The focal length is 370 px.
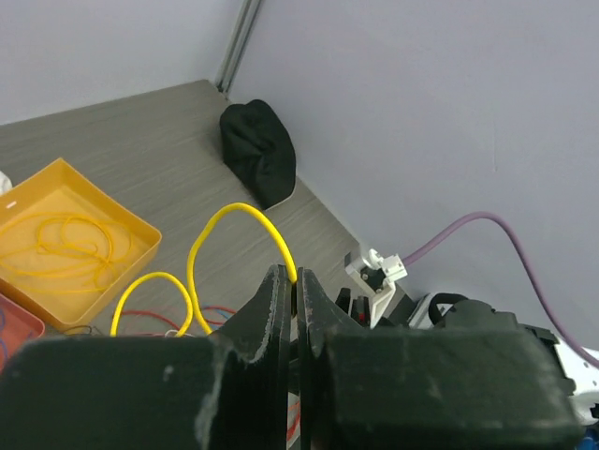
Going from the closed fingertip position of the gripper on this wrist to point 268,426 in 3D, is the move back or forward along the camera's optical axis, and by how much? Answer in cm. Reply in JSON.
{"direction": "back", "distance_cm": 8.4}

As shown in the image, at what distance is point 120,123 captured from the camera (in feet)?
2.355

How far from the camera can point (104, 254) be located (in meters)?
0.572

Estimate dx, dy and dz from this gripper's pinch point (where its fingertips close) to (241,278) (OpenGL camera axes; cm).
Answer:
(-10.3, -7.4, -50.9)

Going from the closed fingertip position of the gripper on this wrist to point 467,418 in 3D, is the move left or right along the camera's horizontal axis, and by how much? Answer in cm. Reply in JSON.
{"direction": "right", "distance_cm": 1.7}

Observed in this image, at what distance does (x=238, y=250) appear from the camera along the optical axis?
2.250 feet

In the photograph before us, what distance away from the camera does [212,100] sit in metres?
0.871

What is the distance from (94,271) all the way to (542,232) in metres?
0.747

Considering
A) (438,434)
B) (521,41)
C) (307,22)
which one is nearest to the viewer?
(438,434)

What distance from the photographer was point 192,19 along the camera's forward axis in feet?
2.361

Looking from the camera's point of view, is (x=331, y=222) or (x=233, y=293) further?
(x=331, y=222)

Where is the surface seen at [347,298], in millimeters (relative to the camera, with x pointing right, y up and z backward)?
(51, -77, -398)

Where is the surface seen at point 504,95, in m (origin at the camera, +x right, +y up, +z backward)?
(0.329, 0.212, -0.586)

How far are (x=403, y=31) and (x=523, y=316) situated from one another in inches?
23.85

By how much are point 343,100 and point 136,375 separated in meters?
0.791

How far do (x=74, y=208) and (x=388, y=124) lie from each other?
58.5 centimetres

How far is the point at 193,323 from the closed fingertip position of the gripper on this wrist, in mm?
480

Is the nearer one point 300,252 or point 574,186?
point 574,186

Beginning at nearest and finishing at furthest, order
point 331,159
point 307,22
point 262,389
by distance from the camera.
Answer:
point 262,389, point 307,22, point 331,159

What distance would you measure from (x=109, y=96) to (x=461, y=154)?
2.263ft

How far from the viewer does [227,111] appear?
753mm

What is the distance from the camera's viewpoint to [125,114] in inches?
28.92

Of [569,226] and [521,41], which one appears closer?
[521,41]

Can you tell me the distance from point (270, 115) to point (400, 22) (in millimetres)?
344

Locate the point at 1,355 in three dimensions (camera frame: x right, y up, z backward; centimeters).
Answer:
(-37.1, -16.0, -45.1)

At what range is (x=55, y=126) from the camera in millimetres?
651

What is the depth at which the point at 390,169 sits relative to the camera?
0.770 m
